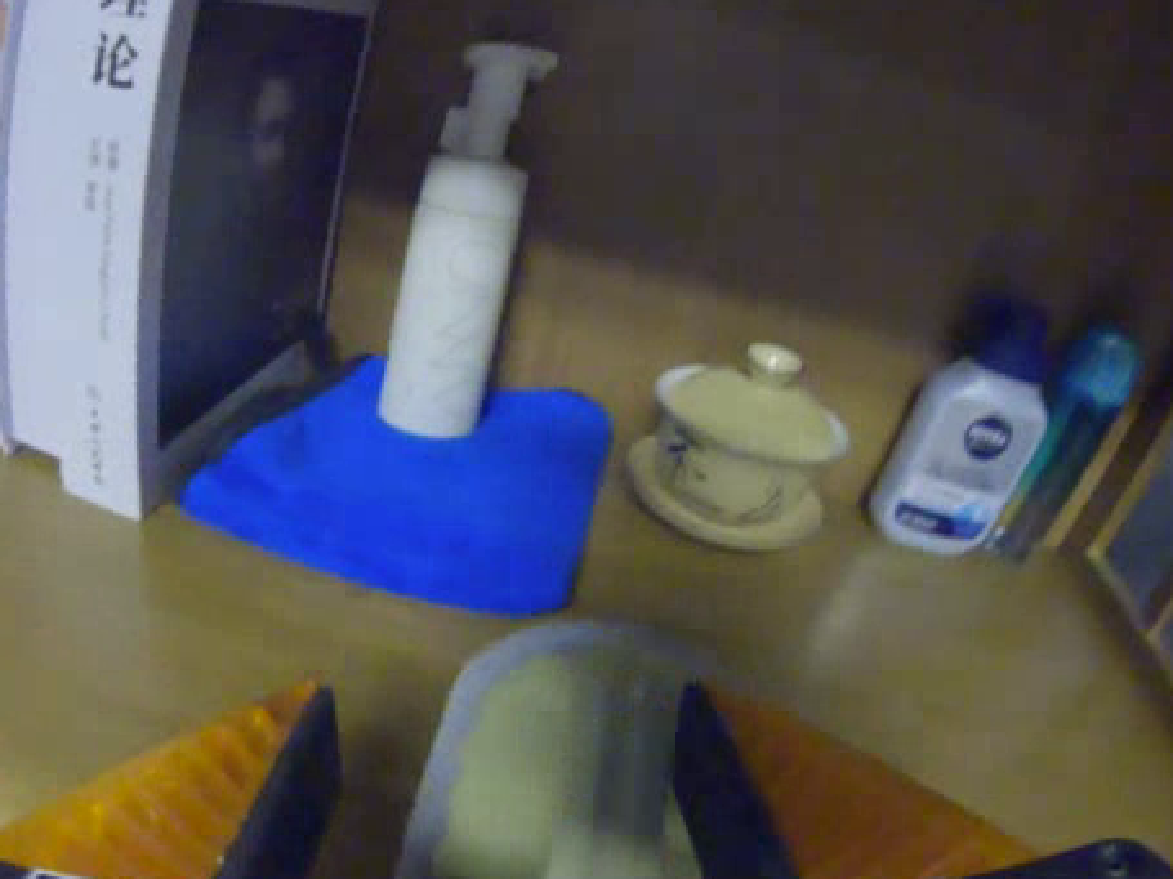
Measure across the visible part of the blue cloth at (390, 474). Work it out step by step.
Actual size: about 13.1 cm
Edge pixels: (236, 444), (590, 515)
Size in pixels = sqrt((590 - 236)^2 + (515 - 444)^2) = 361 px
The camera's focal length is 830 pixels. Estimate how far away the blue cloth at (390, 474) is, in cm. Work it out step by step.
Distance = focal length * actual size / size in pixels = 830 * 13.1 / 361 = 30.1 cm
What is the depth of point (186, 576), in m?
0.244
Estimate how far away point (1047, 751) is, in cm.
22.6
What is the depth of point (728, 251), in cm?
36.0
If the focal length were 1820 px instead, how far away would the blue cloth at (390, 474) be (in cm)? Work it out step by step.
Distance = focal length * actual size / size in pixels = 1820 * 13.1 / 361 = 66.0 cm
